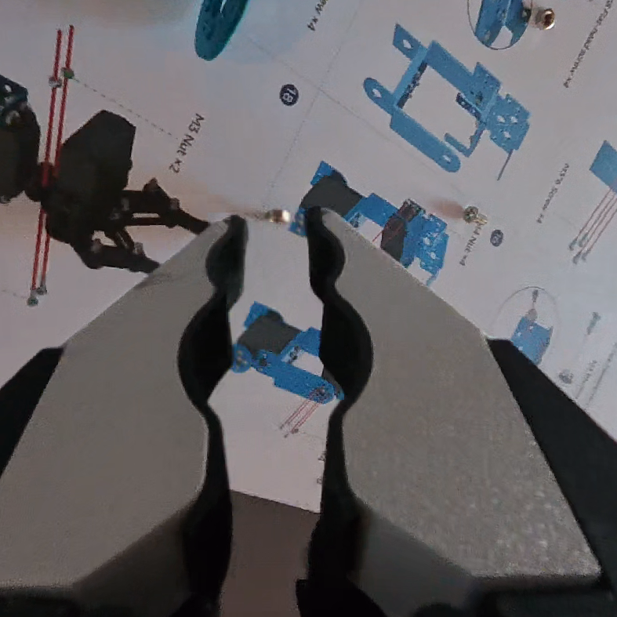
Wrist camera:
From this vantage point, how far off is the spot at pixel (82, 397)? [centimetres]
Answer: 8.6 centimetres
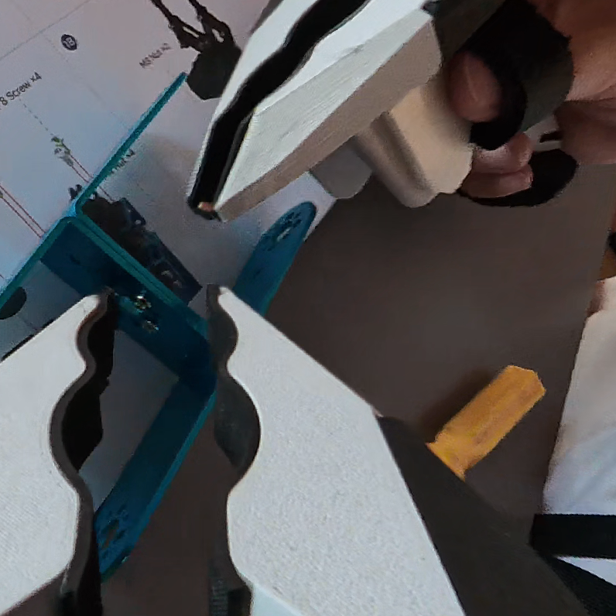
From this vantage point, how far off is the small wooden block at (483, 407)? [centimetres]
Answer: 24.1 centimetres
